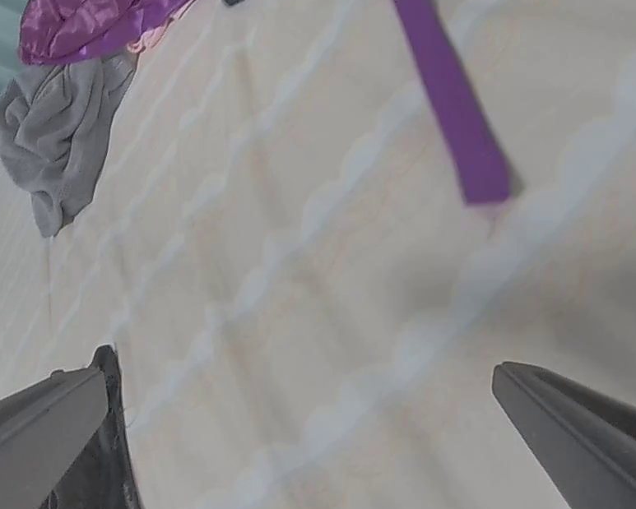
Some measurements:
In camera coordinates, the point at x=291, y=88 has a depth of 22.0 centimetres.
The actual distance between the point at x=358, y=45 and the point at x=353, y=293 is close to 11.9 centimetres.
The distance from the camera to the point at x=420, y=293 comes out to 14.9 centimetres.
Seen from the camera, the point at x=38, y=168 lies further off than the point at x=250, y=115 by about 15.2 centimetres.
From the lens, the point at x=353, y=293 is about 16.9 centimetres away.
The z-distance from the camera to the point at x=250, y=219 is 21.9 centimetres.
